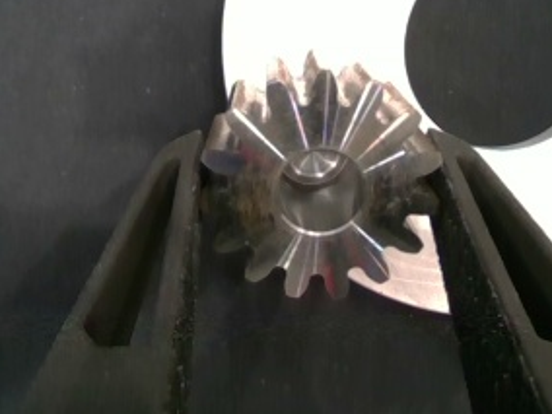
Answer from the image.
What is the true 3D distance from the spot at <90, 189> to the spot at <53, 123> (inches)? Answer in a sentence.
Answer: My estimate is 0.7 inches.
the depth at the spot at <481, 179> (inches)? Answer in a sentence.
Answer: The spot at <481, 179> sits about 4.1 inches away.
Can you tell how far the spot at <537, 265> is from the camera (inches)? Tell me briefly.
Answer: Estimated at 3.6 inches.
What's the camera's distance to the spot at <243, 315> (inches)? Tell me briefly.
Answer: Estimated at 6.7 inches.
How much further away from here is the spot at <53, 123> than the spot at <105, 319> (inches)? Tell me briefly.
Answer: 2.8 inches.
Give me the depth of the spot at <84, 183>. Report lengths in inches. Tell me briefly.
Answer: Roughly 6.3 inches.
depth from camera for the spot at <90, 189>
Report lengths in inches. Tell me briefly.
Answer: Roughly 6.3 inches.
